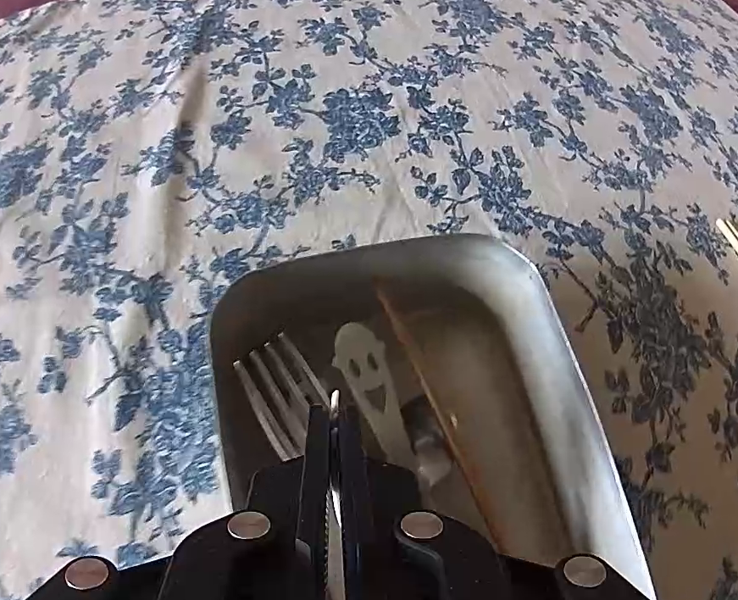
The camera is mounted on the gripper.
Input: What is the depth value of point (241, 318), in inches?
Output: 7.2 in
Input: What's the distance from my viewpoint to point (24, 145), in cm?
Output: 29.2 cm
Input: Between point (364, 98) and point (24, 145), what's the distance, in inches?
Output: 9.4 in
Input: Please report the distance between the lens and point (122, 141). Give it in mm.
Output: 294 mm
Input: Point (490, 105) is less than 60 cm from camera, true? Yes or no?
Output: Yes
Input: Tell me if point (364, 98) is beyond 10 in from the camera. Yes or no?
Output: Yes
